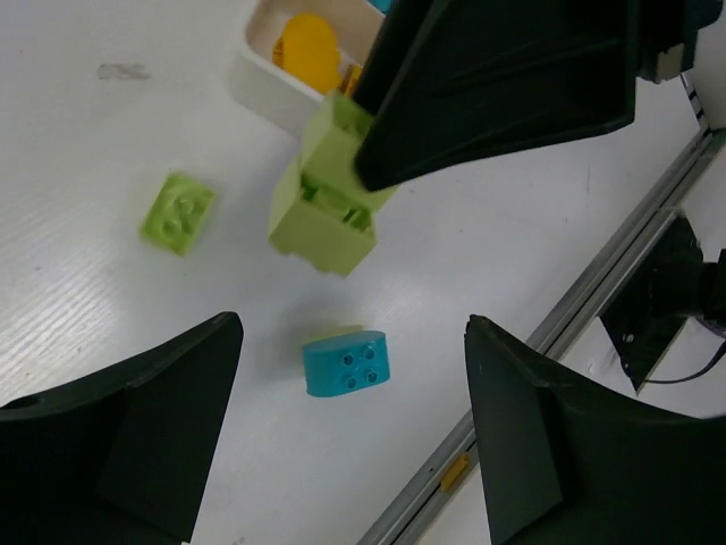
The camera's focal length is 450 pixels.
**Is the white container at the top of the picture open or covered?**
Open at the top

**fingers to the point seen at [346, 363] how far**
152 mm

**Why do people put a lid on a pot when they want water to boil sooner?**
The lid keeps heat and steam from escaping, so the water warms up faster.

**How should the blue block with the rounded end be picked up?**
Grip it gently by its opposite flat sides so that it doesn't twist or slip.

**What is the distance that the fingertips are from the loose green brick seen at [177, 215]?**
187 mm

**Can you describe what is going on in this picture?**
Toy building bricks, mostly green and blue, are on and above a white table, with dark gripper fingers around them and a white container of yellow pieces at the top.

